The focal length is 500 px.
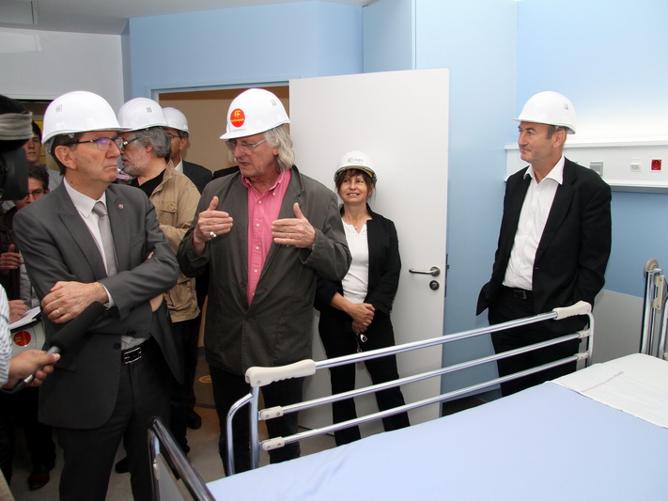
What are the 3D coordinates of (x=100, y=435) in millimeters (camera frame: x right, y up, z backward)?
(-835, -663, -1771)

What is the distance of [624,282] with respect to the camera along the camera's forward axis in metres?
2.79

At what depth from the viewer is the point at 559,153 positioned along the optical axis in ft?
8.11

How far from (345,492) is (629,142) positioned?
2305 mm

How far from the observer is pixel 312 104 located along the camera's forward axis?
3147 mm

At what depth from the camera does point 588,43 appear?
290cm

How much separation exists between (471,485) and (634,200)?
2.00 m

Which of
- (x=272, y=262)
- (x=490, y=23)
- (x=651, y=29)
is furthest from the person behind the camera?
(x=490, y=23)

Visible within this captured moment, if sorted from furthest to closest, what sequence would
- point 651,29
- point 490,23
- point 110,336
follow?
point 490,23
point 651,29
point 110,336

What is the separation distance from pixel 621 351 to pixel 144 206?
2619 millimetres

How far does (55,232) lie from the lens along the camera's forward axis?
171cm

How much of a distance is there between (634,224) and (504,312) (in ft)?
2.86

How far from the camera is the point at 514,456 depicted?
5.19 ft

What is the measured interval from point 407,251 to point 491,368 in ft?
3.92

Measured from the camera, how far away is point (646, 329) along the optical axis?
2.43 m

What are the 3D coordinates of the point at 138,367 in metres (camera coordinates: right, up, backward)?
(-0.73, -0.44, -1.86)

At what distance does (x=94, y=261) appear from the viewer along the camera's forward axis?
5.81 ft

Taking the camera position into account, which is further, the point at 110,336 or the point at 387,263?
the point at 387,263

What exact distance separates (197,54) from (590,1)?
270 cm

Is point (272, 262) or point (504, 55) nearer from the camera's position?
point (272, 262)

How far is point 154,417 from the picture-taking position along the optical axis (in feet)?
4.90

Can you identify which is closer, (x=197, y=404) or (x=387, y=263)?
(x=387, y=263)

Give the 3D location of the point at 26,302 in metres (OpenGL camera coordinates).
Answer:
(-1.69, -0.28, -2.72)
